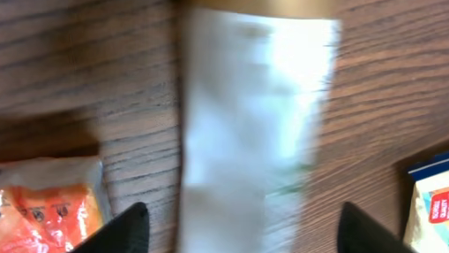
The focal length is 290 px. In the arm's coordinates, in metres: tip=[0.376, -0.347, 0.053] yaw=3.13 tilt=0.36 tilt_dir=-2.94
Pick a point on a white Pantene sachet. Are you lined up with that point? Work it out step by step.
White Pantene sachet: pixel (261, 36)
Where the gripper would land: (196, 142)
Gap right in the image ≈ 0.034 m
Gap up in the image ≈ 0.050 m
Image right, in the arm's axes = (cos(yaw), sin(yaw)) = (cos(3.13), sin(3.13)) = (-1.000, 0.012)
Image up, in the arm's axes = (-sin(yaw), cos(yaw)) = (-0.012, -1.000)
Move = gap right × image right + gap up × image up = 0.034 × (-1.000, 0.012) + 0.050 × (-0.012, -1.000) = (-0.035, -0.050) m
Goal = tip + move = (0.376, -0.347) + (-0.035, -0.050) = (0.341, -0.397) m
Length of the move = √((-0.035)² + (-0.050)²) = 0.061 m
Lined up (within 0.02 m)? 0.061 ≥ 0.02, so no
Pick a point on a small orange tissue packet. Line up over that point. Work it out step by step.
Small orange tissue packet: pixel (32, 207)
Where the gripper would land: (196, 142)
Gap right in the image ≈ -0.066 m
Gap up in the image ≈ -0.003 m
Image right, in the arm's axes = (cos(yaw), sin(yaw)) = (cos(3.13), sin(3.13)) = (-1.000, 0.012)
Image up, in the arm's axes = (-sin(yaw), cos(yaw)) = (-0.012, -1.000)
Move = gap right × image right + gap up × image up = -0.066 × (-1.000, 0.012) + (-0.003) × (-0.012, -1.000) = (0.066, 0.002) m
Goal = tip + move = (0.376, -0.347) + (0.066, 0.002) = (0.442, -0.345) m
Length of the move = √(0.066² + 0.002²) = 0.066 m
Lined up already (within 0.02 m)? 0.066 ≥ 0.02, so no
